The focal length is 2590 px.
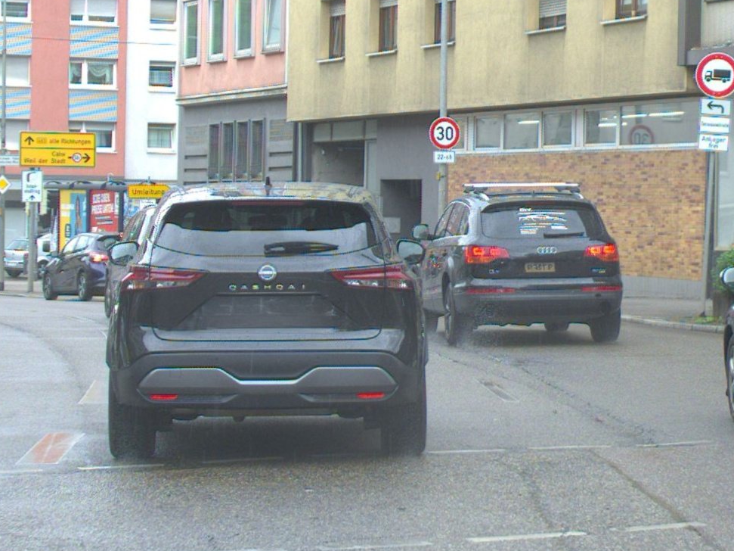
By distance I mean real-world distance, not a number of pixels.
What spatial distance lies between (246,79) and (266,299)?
53.5 metres

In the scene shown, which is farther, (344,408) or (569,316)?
(569,316)

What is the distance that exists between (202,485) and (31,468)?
1318 mm

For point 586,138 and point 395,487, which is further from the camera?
point 586,138

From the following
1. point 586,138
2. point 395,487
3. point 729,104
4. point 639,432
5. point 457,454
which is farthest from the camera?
point 586,138

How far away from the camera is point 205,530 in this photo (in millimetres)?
12034

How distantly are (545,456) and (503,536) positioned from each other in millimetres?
3714

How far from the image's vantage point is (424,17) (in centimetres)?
5382

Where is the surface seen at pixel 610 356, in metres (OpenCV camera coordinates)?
(2.48, 0.82, 26.32)

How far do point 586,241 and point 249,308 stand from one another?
47.3ft

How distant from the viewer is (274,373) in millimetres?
13886

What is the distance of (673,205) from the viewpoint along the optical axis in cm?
4394

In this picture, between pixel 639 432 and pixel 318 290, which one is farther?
pixel 639 432

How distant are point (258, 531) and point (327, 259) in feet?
7.94

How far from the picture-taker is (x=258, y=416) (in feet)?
45.5

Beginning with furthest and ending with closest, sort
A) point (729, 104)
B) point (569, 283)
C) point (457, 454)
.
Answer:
point (729, 104) > point (569, 283) > point (457, 454)

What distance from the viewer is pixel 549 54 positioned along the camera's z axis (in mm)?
47755

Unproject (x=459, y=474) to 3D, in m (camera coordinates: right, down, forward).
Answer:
(0.50, 1.07, 14.07)

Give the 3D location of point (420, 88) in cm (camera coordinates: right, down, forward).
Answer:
(112, -388, 5404)

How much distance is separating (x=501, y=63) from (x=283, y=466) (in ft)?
118

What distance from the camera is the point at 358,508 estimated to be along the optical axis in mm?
12668

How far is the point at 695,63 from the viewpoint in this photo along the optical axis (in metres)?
42.2

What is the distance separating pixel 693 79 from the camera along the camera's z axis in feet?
139
